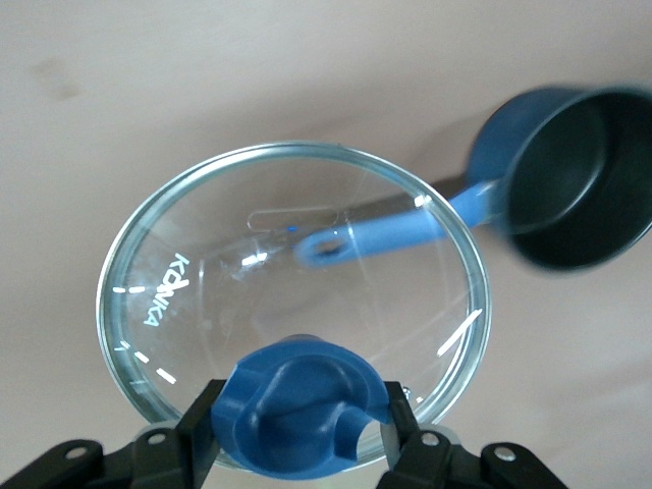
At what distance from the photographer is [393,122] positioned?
37.4 centimetres

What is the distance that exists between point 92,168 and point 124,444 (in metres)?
0.358

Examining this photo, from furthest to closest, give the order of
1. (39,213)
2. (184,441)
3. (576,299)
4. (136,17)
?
(576,299) > (39,213) > (136,17) > (184,441)

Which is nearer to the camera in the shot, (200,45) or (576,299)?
(200,45)

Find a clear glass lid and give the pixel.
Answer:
(294, 295)

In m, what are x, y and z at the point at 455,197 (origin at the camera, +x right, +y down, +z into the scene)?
(0.111, -0.045, 0.345)

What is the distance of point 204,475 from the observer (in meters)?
0.133

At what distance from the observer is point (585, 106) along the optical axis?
1.217 feet

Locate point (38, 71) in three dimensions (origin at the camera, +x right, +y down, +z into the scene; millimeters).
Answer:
(-234, -143, 315)

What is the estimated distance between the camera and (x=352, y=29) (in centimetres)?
33.4

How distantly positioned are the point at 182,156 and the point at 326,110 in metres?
0.138

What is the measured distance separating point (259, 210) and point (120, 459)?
26.4 cm

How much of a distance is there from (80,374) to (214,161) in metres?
0.399

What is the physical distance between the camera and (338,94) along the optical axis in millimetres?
355

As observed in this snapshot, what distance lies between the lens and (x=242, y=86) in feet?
1.120

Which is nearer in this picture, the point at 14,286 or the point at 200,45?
the point at 200,45

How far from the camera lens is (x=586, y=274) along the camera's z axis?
1.594 feet

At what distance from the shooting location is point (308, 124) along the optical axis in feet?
1.193
